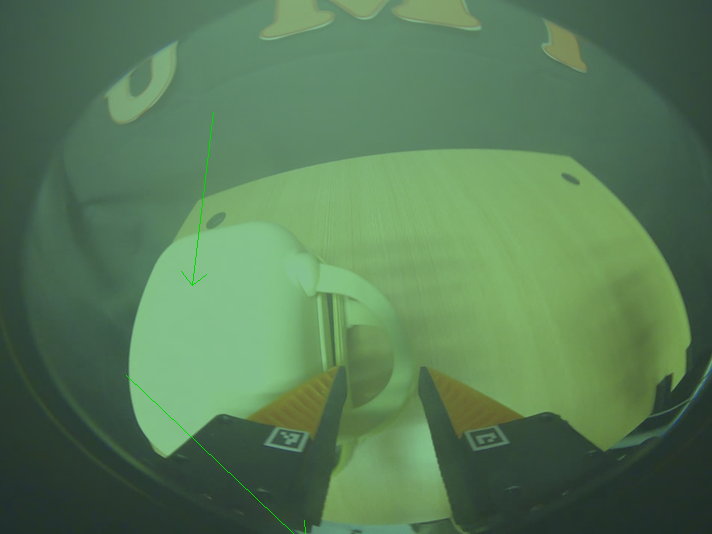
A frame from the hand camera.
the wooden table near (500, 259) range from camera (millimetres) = 299
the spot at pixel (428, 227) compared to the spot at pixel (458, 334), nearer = spot at pixel (458, 334)
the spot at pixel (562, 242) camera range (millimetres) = 280
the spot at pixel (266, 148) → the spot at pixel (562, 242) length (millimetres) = 608
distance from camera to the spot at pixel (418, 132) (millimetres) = 417
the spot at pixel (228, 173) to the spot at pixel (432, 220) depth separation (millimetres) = 89
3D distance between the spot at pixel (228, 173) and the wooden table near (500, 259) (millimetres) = 598
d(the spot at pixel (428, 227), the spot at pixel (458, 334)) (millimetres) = 208
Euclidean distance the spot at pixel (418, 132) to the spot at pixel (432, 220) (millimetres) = 242
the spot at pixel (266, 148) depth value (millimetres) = 428
